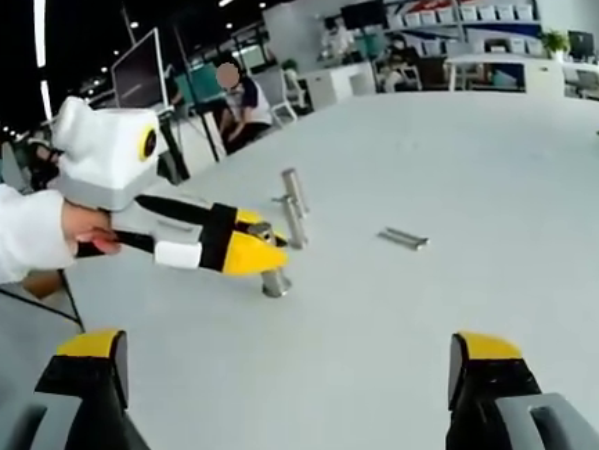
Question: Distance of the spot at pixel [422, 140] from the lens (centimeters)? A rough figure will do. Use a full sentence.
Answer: From the lens, the spot at pixel [422, 140] is about 53 centimeters away.

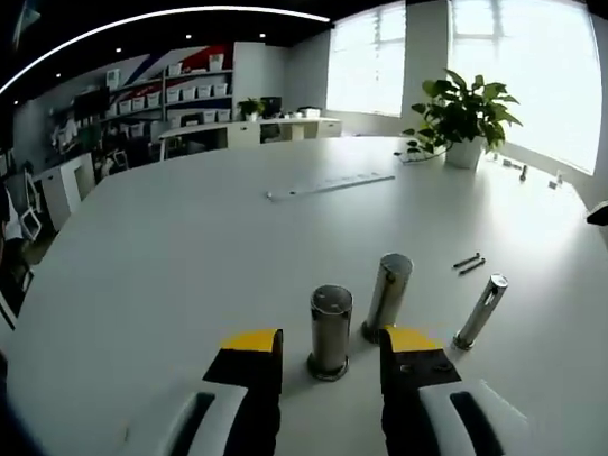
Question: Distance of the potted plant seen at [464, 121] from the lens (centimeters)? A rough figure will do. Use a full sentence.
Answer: From the lens, the potted plant seen at [464, 121] is about 58 centimeters away.

